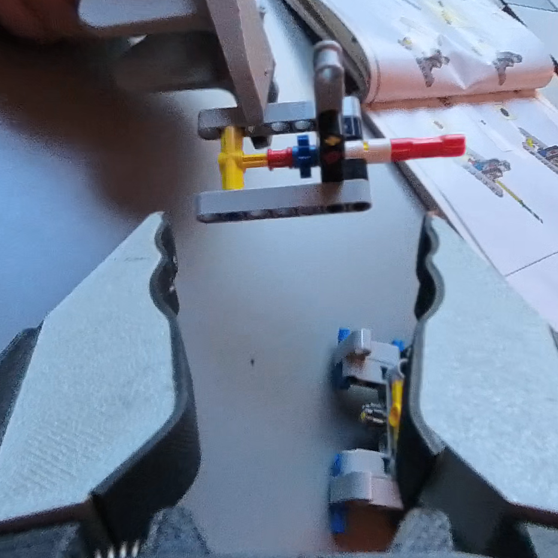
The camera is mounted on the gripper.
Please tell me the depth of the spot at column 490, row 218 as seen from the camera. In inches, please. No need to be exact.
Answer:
10 inches or so.
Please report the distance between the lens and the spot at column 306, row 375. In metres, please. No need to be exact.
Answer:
Somewhere near 0.19 metres.
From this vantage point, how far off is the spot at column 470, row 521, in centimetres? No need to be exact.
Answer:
Roughly 7 centimetres from the viewpoint.
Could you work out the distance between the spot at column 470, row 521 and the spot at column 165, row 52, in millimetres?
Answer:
Close to 194 millimetres.
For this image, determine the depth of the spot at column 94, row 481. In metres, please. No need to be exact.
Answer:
That's 0.07 metres.
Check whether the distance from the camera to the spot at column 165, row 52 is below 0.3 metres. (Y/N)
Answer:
Y
